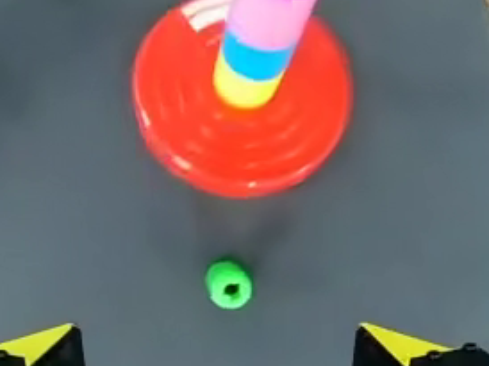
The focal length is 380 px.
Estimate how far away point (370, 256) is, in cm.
29.3
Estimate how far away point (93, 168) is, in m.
0.281
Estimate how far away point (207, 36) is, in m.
0.274
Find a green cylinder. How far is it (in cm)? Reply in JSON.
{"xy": [231, 284], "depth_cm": 23.7}
